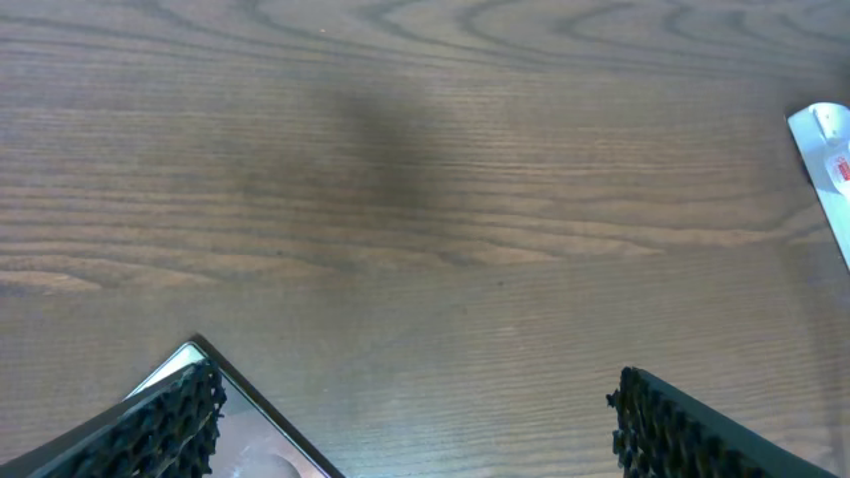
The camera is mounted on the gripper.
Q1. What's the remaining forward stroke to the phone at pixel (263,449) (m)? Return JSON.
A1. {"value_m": 0.116}

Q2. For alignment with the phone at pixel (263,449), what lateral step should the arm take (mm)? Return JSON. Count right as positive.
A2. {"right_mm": -105}

